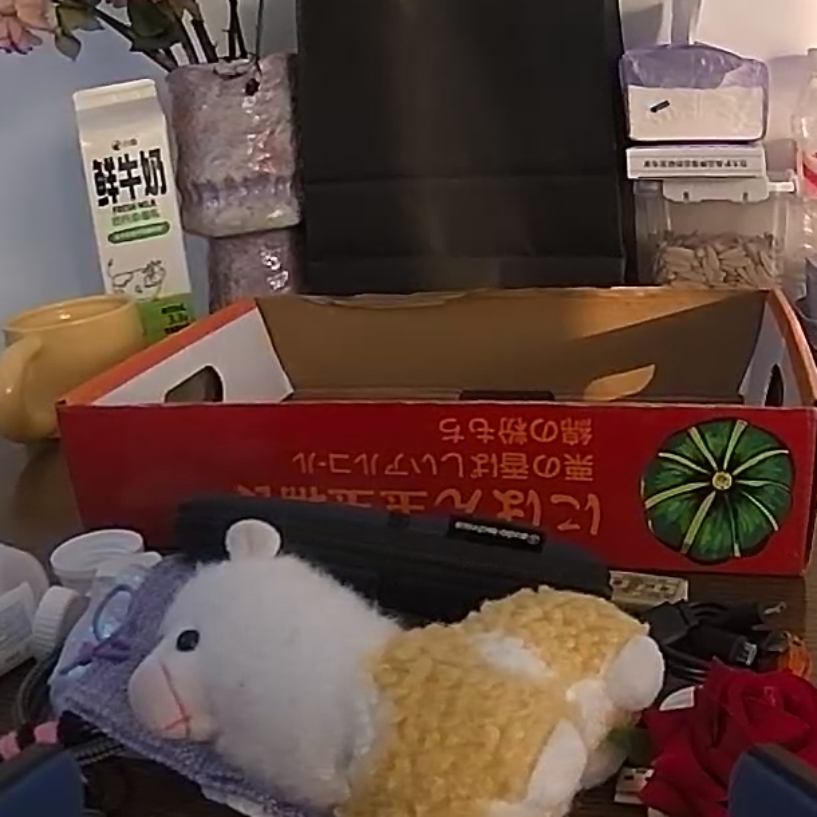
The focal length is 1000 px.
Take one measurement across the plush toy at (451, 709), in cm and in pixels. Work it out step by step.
Real span ≈ 11.5 cm
Endpoints: (199, 570), (588, 786)
Span in the image = sqrt((588 - 199)^2 + (786 - 570)^2) = 445 px
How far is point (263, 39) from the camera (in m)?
0.814
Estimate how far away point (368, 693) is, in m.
0.229
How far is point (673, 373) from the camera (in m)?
0.577
